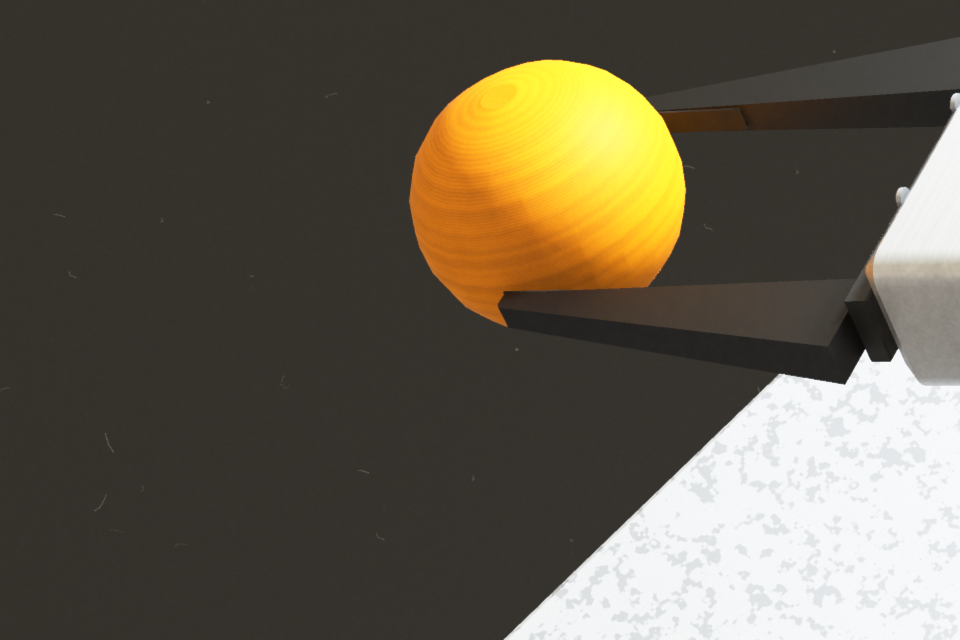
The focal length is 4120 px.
Q: Is the surface at <432, 549> less than 3.8 meters from the camera?
A: Yes.
Q: Depth estimate for the surface at <569, 566>, please.
A: Roughly 2.4 meters.
Q: What's the distance to the surface at <505, 372> from the camera position?
A: Roughly 2.5 meters.
Q: From the camera, how far is the surface at <60, 445>?
A: Roughly 2.5 meters.
Q: Is the surface at <466, 315> or the surface at <859, 345> the nearer one?
A: The surface at <859, 345>.
